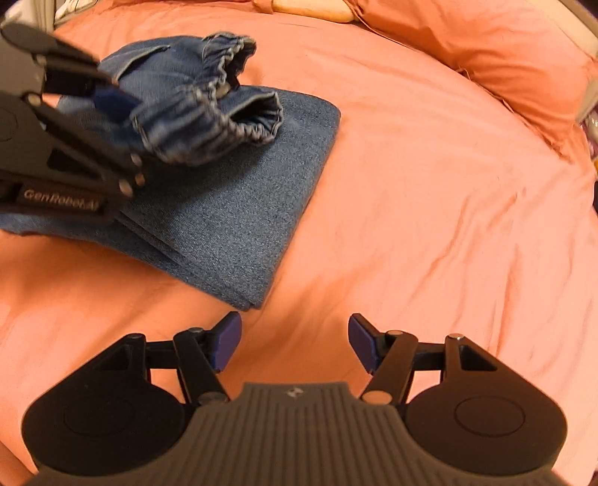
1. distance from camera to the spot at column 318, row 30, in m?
Around 0.42 m.
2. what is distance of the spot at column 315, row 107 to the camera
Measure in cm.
About 28 cm from the camera.
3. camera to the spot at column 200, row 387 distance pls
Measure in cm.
Roughly 6 cm.
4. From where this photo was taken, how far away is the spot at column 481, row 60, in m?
0.40 m.
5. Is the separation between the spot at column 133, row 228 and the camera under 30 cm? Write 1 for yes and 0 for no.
1
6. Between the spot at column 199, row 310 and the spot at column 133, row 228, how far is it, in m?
Around 0.08 m, point to point.
